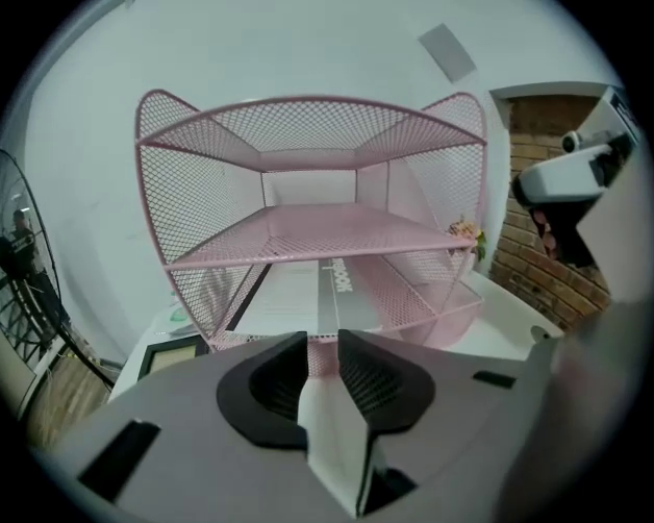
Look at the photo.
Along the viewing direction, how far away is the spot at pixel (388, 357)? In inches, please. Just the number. 2.4
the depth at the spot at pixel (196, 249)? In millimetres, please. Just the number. 103
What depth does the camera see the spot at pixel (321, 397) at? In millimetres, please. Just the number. 138
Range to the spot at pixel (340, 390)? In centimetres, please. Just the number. 14.5
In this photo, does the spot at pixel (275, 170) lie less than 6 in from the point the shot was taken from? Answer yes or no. No
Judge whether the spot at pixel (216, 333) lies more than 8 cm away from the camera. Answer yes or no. Yes
